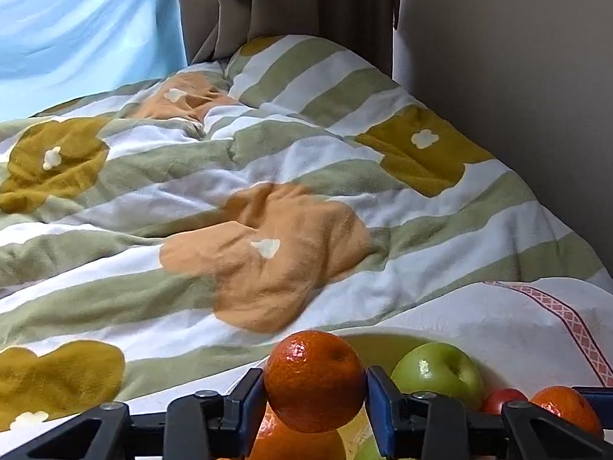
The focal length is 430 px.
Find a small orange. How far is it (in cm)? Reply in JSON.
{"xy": [315, 376], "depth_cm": 13.4}
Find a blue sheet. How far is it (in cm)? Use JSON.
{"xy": [50, 9], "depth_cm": 89.3}
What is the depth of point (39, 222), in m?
0.615
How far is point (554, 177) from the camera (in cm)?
82.9
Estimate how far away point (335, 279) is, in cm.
58.2
